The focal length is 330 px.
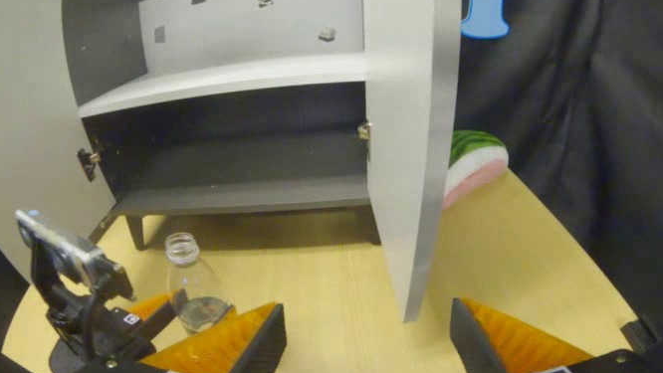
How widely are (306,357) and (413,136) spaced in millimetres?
393

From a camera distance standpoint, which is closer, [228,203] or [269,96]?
[228,203]

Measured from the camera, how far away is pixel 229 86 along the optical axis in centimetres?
39.1

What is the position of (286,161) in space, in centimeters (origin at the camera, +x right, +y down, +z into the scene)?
(-9.2, -5.6, 63.6)

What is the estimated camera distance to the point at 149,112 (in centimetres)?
66.0

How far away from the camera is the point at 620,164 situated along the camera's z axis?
0.667 meters

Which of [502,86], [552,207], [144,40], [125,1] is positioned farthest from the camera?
[552,207]

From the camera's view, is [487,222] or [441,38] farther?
[487,222]

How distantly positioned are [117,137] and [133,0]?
35.2cm

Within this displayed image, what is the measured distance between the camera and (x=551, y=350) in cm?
7.9

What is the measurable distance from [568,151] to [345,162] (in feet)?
2.631

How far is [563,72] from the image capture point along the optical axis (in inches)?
26.87

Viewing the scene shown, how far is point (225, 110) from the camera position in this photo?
70.3cm

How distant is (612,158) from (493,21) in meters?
0.606

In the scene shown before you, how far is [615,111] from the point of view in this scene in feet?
2.067

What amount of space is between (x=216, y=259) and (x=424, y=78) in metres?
0.575

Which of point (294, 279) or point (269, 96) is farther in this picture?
point (269, 96)

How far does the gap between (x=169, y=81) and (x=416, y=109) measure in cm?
46.9

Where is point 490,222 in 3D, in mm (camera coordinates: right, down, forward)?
(325, 87, 594)

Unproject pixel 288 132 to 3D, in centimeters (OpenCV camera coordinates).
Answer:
(-10.3, -14.2, 73.3)

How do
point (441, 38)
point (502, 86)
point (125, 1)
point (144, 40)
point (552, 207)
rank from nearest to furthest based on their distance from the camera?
point (441, 38), point (125, 1), point (144, 40), point (502, 86), point (552, 207)

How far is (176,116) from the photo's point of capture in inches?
27.65

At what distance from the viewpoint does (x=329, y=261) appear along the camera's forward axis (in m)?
0.572
